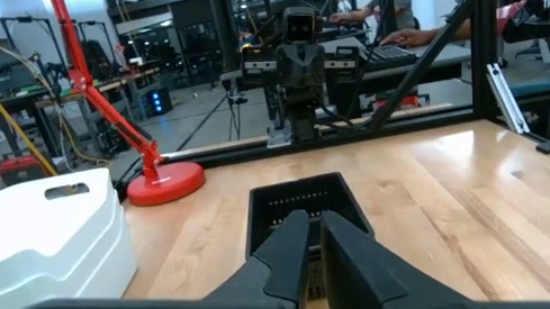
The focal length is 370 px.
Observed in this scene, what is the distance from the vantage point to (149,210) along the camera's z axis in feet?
2.06

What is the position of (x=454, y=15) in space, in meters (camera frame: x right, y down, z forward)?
(0.336, -0.260, 0.684)

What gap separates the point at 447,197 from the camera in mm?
472

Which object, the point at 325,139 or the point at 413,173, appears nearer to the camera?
the point at 413,173

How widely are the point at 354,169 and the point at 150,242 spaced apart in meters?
0.34

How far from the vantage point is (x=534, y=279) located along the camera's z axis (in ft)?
1.01

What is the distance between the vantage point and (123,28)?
4.65 m

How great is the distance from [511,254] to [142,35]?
499.2 cm

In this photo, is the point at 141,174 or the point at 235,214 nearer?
the point at 235,214

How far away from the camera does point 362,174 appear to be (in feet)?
1.94

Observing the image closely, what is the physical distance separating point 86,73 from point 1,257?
0.52 m

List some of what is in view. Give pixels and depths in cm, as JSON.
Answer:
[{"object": "black basket", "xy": [301, 201], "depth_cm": 45.3}]

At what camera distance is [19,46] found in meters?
3.85

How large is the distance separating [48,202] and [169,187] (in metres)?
0.22

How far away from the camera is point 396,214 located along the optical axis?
1.501 ft

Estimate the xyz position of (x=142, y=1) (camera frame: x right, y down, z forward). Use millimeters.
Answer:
(-1651, -1899, 4598)

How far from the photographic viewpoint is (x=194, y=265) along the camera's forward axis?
438mm
